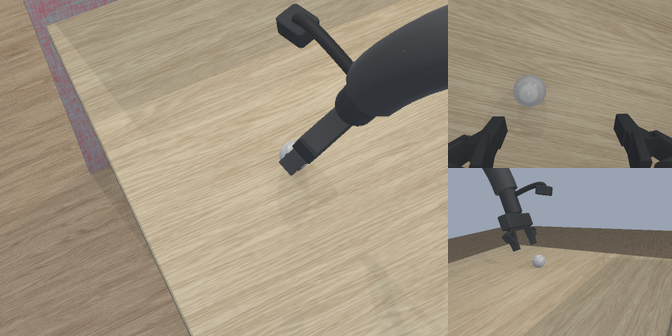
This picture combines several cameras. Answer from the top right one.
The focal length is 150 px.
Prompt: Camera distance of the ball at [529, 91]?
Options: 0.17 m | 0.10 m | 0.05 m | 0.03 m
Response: 0.17 m

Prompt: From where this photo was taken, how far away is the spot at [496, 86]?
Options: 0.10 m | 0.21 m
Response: 0.21 m

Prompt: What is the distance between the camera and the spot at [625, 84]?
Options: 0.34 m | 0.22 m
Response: 0.22 m

